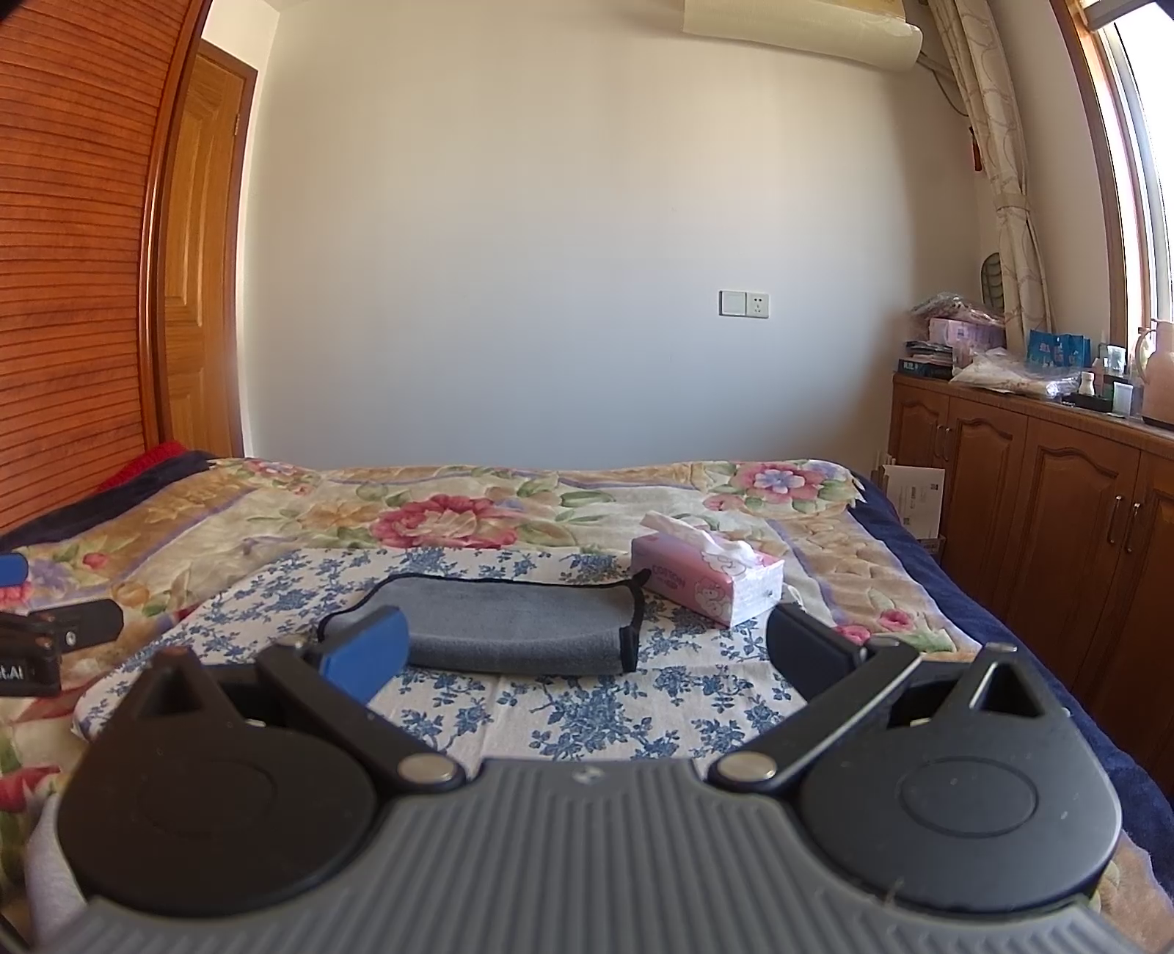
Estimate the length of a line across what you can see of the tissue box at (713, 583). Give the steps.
Physical span: about 16.7 cm
Opposite edges: (631, 566), (780, 597)
Apparent span = sqrt((780 - 631)^2 + (597 - 566)^2) = 152 px
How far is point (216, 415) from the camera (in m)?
1.663
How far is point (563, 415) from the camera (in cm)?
179.6
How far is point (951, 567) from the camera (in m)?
1.302
